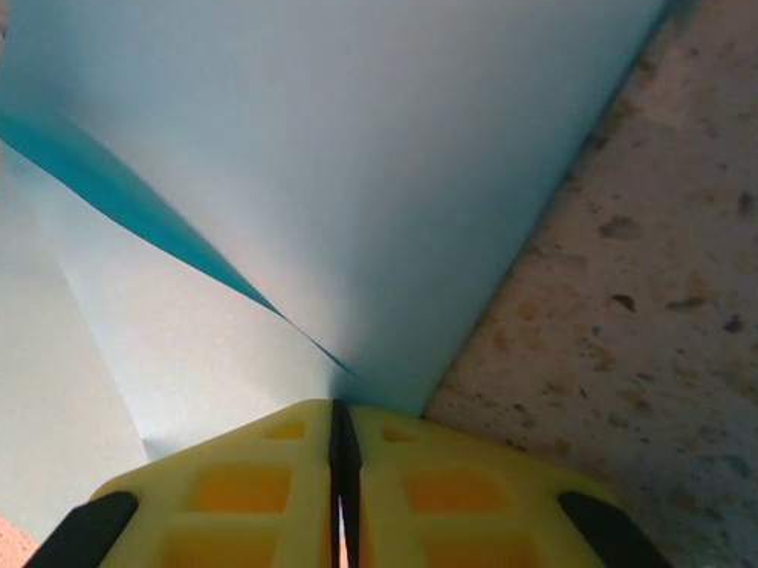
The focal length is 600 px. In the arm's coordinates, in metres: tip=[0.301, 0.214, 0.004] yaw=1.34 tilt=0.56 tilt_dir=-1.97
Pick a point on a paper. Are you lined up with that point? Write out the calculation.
Paper: pixel (366, 64)
Spot straight below the gripper: (345, 429)
Gap right in the picture ≈ 0.004 m
Gap up in the picture ≈ 0.056 m
Picture right, in the arm's axes = (cos(yaw), sin(yaw)) = (cos(1.34), sin(1.34)) = (0.229, 0.973)
Picture up, in the arm's axes = (-sin(yaw), cos(yaw)) = (-0.973, 0.229)
Move = gap right × picture right + gap up × picture up = 0.004 × (0.229, 0.973) + 0.056 × (-0.973, 0.229) = (-0.054, 0.017) m
Goal = tip + move = (0.301, 0.214) + (-0.054, 0.017) = (0.247, 0.231) m
Distance to move = √((-0.054)² + 0.017²) = 0.057 m
Lined up (within 0.02 m)? 0.057 ≥ 0.02, so no
